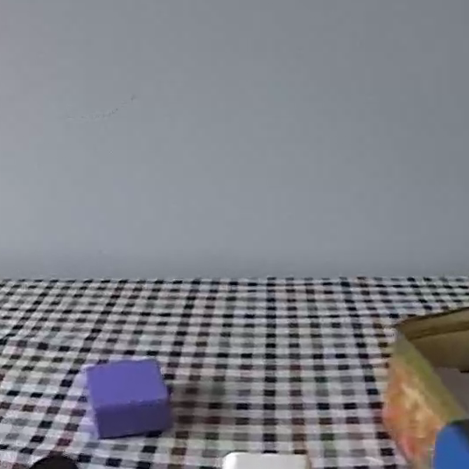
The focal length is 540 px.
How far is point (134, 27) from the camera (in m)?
0.357
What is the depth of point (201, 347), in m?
0.329
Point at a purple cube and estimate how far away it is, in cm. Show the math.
Location: (129, 402)
Edges: (88, 403), (167, 392)
Apparent size = sqrt((167 - 88)**2 + (403 - 392)**2) = 80 px
Actual size ~ 3.8 cm
Depth = focal length * actual size / apparent size = 540 * 3.8 / 80 = 25.6 cm
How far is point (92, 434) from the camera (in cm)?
25.6
